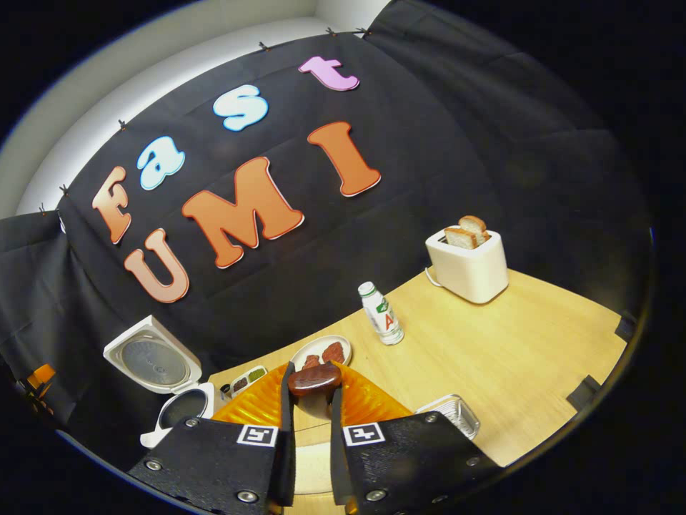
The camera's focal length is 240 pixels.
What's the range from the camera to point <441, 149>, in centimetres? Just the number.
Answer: 80.5
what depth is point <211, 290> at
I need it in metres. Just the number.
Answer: 0.778
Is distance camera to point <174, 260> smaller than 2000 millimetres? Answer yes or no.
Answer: yes
